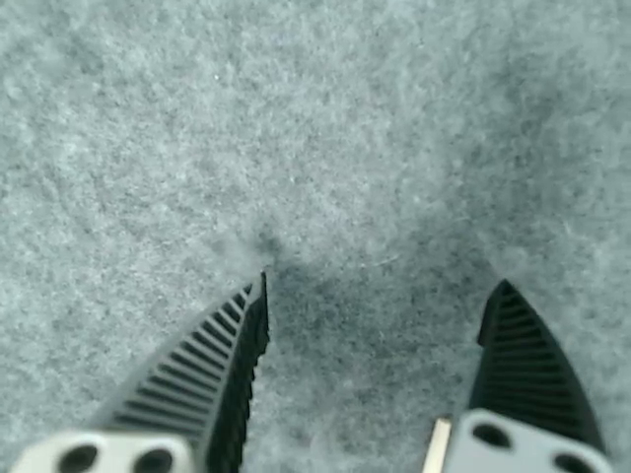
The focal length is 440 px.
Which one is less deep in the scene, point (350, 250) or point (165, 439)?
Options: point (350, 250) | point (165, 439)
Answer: point (165, 439)
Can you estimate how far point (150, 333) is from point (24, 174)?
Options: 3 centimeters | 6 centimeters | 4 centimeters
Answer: 6 centimeters
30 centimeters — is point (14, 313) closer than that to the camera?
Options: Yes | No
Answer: Yes
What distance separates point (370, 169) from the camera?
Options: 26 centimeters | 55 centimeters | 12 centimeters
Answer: 12 centimeters
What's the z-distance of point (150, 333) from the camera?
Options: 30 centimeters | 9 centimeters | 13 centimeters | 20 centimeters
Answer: 13 centimeters
